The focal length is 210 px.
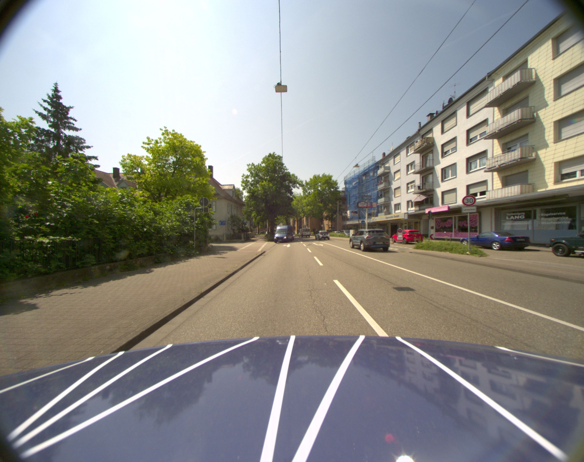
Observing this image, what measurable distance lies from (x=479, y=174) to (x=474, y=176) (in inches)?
18.6

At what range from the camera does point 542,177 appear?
1464 cm

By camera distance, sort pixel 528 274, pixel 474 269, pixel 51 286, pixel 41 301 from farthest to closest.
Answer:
1. pixel 474 269
2. pixel 528 274
3. pixel 51 286
4. pixel 41 301

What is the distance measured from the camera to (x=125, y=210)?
8577 millimetres

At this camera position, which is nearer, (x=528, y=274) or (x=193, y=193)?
(x=528, y=274)

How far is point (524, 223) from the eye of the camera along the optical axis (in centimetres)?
1611

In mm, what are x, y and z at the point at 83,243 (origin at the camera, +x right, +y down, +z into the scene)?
(-6648, 330, 6487)

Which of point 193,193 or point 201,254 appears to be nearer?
point 201,254

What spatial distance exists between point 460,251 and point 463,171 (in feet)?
50.2

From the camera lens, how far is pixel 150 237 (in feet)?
31.8

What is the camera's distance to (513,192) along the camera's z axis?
51.6 ft

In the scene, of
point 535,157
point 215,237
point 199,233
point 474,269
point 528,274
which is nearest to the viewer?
point 528,274

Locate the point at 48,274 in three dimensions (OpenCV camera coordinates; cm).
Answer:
(-650, 108, 546)

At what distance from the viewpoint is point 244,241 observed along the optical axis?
103 ft

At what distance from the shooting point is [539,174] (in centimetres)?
1482

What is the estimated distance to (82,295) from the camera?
17.6 feet

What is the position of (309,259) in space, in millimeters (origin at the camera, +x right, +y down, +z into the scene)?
(940, 1532, 11936)

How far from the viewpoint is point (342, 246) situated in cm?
2102

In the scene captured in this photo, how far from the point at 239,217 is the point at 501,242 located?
3458 centimetres

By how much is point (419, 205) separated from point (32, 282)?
111ft

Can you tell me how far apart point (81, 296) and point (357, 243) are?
15004 mm

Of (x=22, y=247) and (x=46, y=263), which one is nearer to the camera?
(x=22, y=247)

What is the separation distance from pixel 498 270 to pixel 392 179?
32710 millimetres
